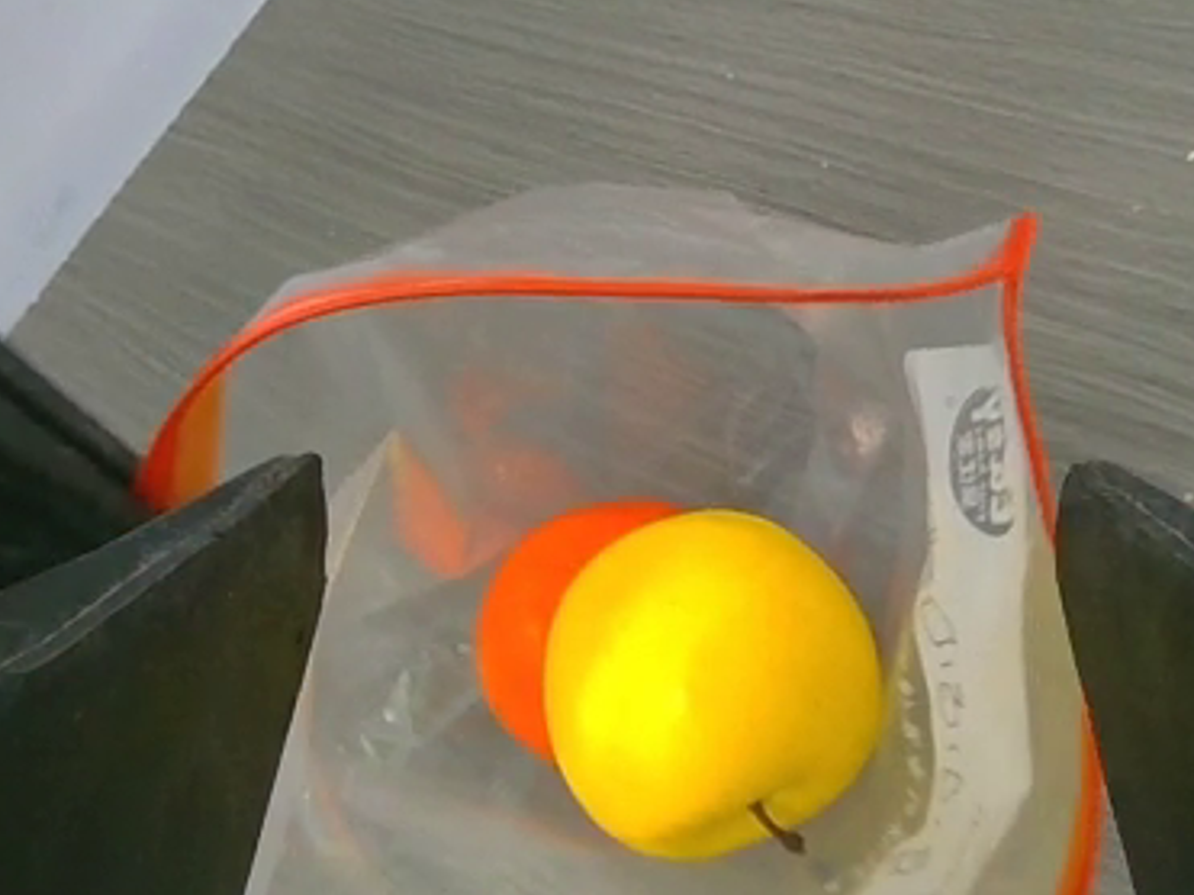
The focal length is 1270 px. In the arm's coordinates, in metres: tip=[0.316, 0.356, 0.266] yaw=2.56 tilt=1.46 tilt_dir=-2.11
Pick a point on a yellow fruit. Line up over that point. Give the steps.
Yellow fruit: at (709, 668)
Going straight down, the gripper lands at: (997, 869)
Error right in the image ≈ -0.045 m
Error up in the image ≈ 0.027 m
Image right, in the arm's axes = (cos(yaw), sin(yaw)) = (cos(2.56), sin(2.56)) = (-0.836, 0.549)
Image up, in the arm's axes = (-sin(yaw), cos(yaw)) = (-0.549, -0.836)
Move = error right × image right + error up × image up = -0.045 × (-0.836, 0.549) + 0.027 × (-0.549, -0.836) = (0.023, -0.047) m
New position = tip + move = (0.316, 0.356) + (0.023, -0.047) = (0.339, 0.309) m
Length of the move = √(0.023² + (-0.047)²) = 0.052 m
Lined up to begin with (within 0.02 m)? 0.052 ≥ 0.02, so no
